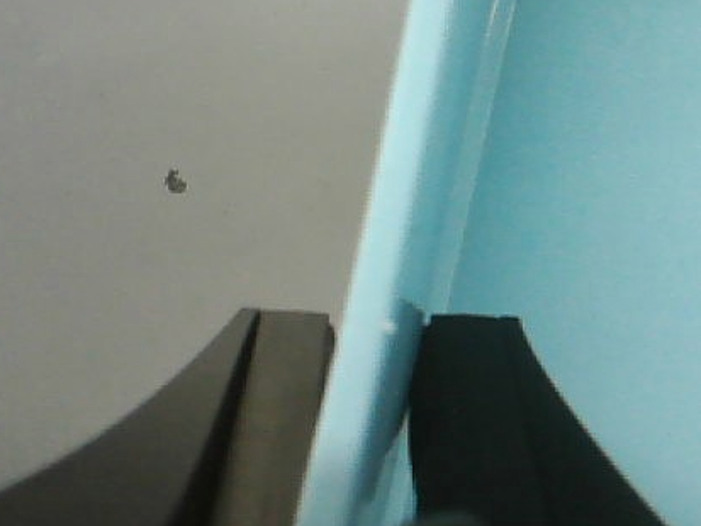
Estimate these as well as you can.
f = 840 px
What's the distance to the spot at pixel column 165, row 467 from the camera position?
7.8 centimetres

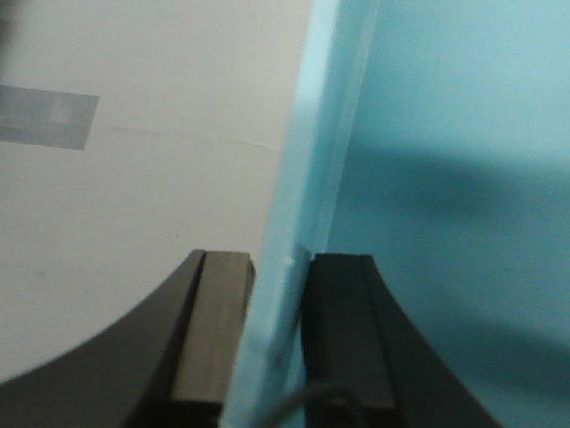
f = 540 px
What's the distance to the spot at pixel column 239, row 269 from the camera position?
10.7 centimetres

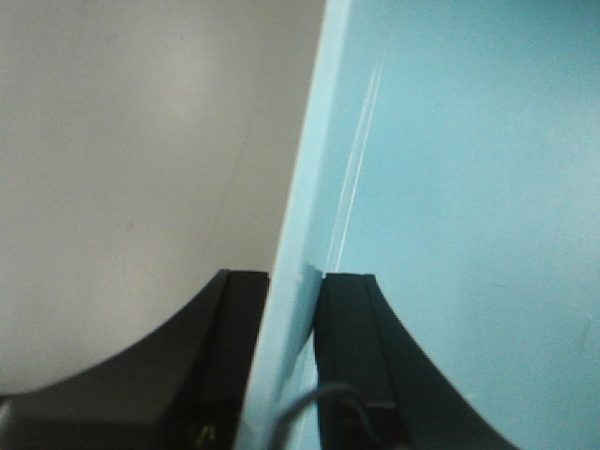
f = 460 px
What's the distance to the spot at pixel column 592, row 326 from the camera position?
18.8 centimetres

